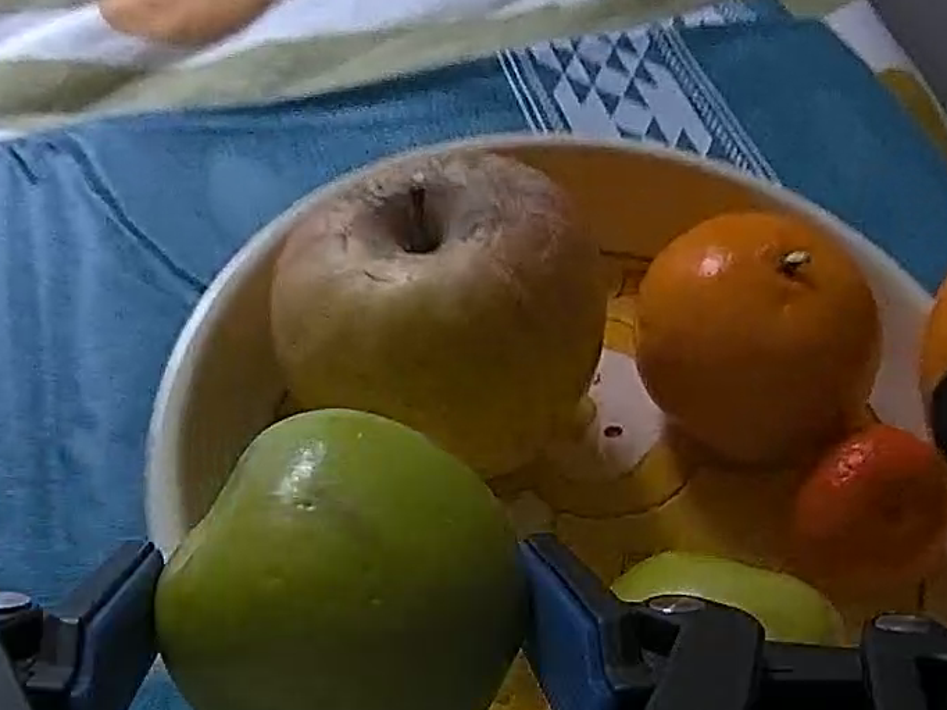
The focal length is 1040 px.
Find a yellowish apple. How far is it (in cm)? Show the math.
Location: (429, 295)
Endpoints: (284, 241), (601, 352)
Size in the image = √((601 - 284)² + (352 - 241)²) = 336 px
True size ≈ 7.2 cm
Depth = focal length · true size / size in the image = 1040 · 7.2 / 336 = 22.3 cm
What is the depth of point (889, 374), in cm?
24.6
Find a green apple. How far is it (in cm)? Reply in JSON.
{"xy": [346, 593], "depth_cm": 11.7}
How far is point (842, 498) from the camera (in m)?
0.203
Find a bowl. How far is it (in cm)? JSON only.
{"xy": [177, 400], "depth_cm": 22.0}
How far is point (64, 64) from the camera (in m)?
0.676
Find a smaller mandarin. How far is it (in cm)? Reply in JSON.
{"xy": [867, 517], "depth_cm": 19.9}
